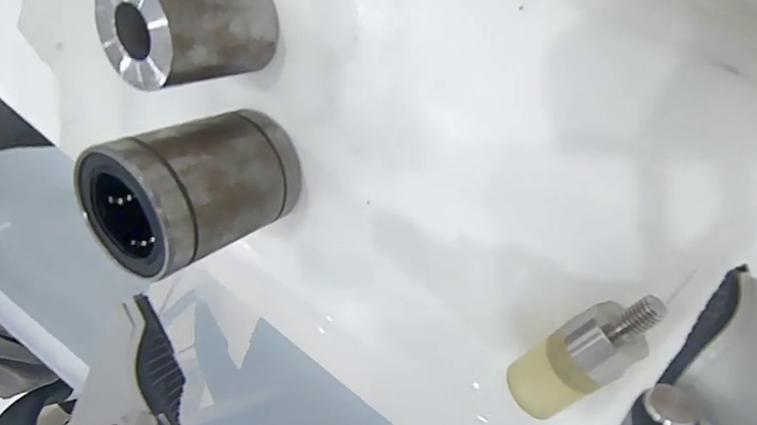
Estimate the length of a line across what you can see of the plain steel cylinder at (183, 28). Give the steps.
Real size ~ 6.2 cm
Edges: (97, 28), (278, 28)
Size in pixels = 278 - 97 = 181 px
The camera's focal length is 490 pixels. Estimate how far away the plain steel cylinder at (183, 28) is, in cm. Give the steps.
Depth = focal length * real size / size in pixels = 490 * 6.2 / 181 = 16.8 cm
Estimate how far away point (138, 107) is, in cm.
24.6
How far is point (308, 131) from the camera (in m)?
0.20
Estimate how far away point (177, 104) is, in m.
0.23
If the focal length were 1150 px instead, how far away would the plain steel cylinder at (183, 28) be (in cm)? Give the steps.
Depth = focal length * real size / size in pixels = 1150 * 6.2 / 181 = 39.4 cm
